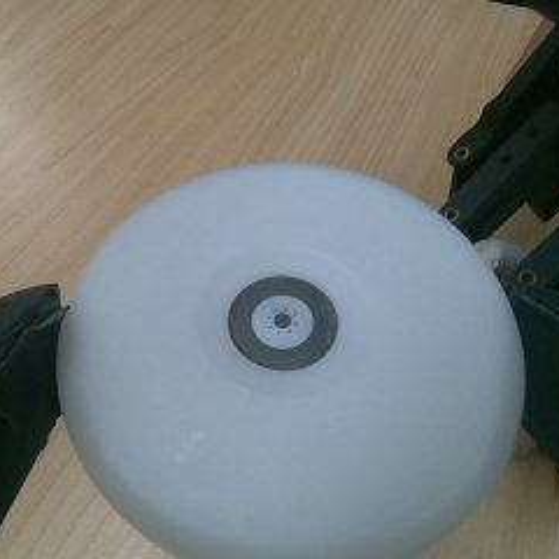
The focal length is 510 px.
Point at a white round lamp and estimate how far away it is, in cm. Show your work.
Position in the image: (292, 366)
Edges: (59, 361), (520, 361)
Size in the image = 520 − 59 = 461 px
Actual size ≈ 7.2 cm
Distance = focal length × actual size / size in the image = 510 × 7.2 / 461 = 8.0 cm
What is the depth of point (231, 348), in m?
0.077
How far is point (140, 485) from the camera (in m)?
0.068
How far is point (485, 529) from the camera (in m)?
0.176
